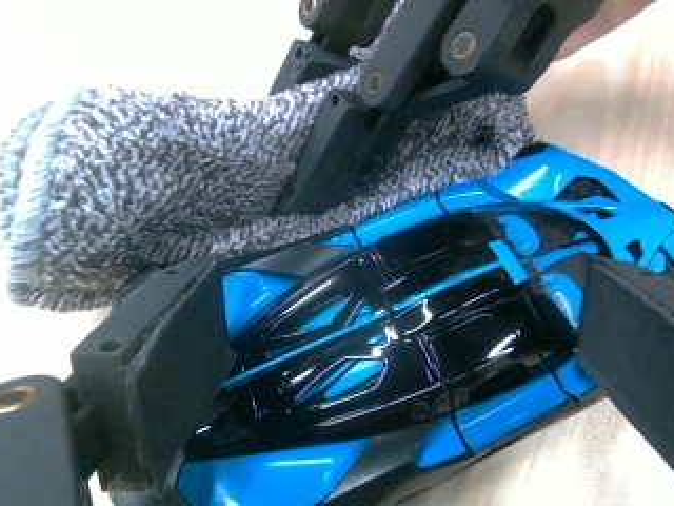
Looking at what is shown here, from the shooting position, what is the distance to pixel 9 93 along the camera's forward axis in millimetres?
191

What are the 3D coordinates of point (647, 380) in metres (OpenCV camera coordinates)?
(0.050, 0.021, 0.071)

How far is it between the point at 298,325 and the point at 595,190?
0.286ft

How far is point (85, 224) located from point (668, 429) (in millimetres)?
111

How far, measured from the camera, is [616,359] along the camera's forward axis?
78mm

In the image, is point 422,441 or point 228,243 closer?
point 422,441

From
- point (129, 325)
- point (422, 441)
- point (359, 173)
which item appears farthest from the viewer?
point (359, 173)

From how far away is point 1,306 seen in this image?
0.465ft

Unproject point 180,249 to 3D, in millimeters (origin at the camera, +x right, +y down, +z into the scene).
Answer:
(-37, -1, 111)

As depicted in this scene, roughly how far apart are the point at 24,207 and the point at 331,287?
64mm

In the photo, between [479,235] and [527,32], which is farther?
[479,235]

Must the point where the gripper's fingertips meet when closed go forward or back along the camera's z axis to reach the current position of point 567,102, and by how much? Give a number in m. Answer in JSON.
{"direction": "forward", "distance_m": 0.058}

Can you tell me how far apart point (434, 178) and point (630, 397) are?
6.9cm

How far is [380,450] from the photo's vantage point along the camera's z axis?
9.1cm

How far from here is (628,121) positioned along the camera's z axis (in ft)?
0.542

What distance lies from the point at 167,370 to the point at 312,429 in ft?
0.125

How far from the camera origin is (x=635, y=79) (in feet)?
0.577

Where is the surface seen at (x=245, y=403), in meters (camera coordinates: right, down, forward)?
(-0.018, 0.029, 0.089)

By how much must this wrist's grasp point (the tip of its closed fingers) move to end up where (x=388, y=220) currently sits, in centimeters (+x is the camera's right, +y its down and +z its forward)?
(-0.1, -1.6, 0.3)

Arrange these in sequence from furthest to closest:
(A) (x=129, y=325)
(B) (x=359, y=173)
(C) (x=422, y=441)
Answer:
1. (B) (x=359, y=173)
2. (C) (x=422, y=441)
3. (A) (x=129, y=325)

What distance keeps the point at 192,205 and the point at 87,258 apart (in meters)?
0.024

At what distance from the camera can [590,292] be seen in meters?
0.085

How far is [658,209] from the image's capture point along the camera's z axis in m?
0.117

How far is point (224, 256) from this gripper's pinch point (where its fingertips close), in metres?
0.043

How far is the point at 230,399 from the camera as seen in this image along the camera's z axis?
0.087 meters

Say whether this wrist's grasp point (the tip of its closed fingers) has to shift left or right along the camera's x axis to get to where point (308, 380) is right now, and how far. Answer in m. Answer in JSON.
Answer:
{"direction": "left", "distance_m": 0.020}
